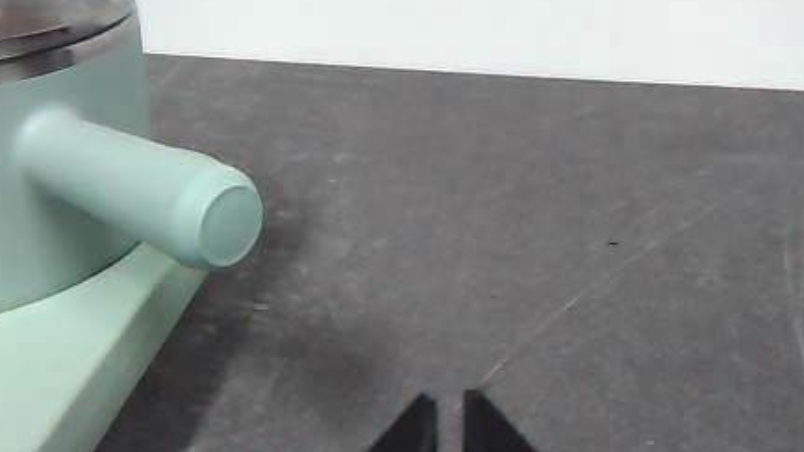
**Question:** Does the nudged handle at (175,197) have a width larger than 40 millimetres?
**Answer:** No

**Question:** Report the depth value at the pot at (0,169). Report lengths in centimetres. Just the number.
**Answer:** 26.8

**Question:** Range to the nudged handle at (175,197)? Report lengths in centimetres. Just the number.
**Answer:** 23.4

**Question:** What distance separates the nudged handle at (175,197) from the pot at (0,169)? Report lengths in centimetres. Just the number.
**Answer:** 7.5

